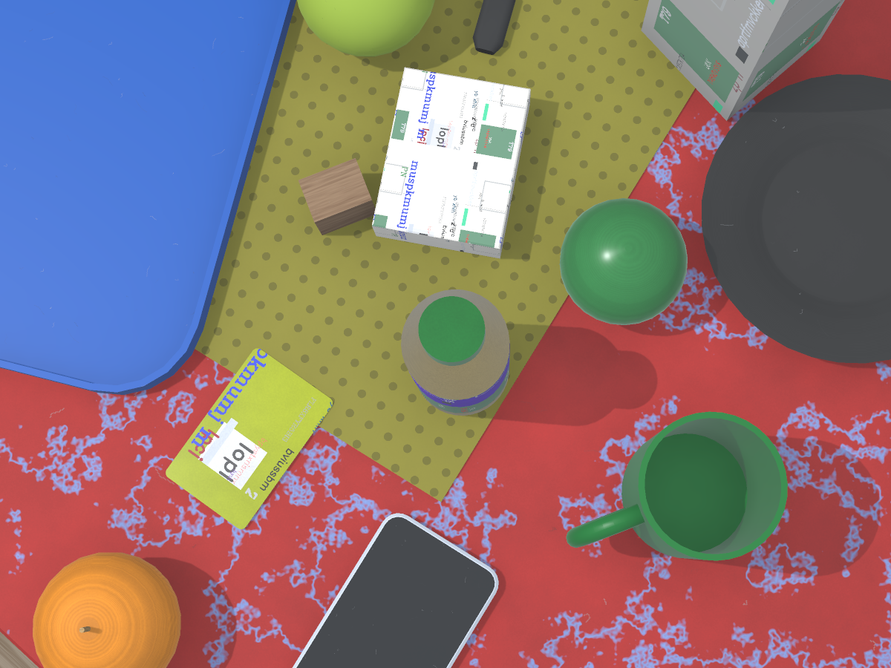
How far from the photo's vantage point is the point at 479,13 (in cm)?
79.3

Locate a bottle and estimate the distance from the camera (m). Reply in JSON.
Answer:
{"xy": [457, 351], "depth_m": 0.623}

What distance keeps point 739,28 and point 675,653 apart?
1.061 feet

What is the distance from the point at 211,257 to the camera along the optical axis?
0.765 meters

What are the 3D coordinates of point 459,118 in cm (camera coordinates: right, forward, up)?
(0.7, 75.6, 11.7)

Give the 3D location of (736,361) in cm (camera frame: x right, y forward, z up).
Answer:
(15.8, 75.9, -1.5)

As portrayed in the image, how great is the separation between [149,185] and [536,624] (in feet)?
1.060

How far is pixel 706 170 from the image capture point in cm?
77.5

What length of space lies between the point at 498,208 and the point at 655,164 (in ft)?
0.319

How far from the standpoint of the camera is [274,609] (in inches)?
29.51

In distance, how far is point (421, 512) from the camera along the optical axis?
75.4cm

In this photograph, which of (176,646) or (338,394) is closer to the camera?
(176,646)

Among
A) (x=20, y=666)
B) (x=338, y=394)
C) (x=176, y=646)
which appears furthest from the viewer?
(x=20, y=666)

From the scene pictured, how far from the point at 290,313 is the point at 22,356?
0.150 metres

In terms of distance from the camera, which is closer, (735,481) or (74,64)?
(735,481)

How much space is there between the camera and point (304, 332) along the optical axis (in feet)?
2.526

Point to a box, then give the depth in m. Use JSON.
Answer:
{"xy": [451, 162], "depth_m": 0.753}

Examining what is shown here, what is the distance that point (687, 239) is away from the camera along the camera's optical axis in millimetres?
770

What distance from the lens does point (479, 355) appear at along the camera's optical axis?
0.642 metres
